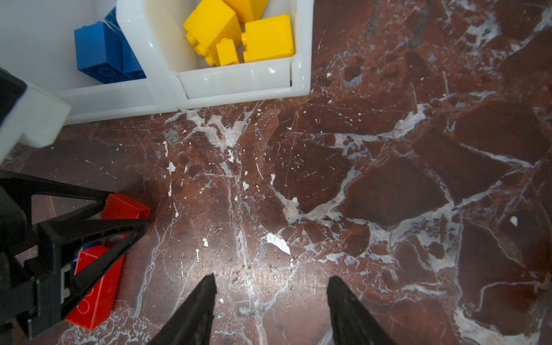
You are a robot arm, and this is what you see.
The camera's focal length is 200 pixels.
The small yellow brick near (x=225, y=47) left or right of gripper? Answer: left
In camera terms, the target is the small yellow brick near (x=225, y=47): what left/right, up/down and forward/back move should the small yellow lego near (x=267, y=38) make to get there? (Unit: mm) Use signs: + is right and up and forward. Answer: -37, -4, 4
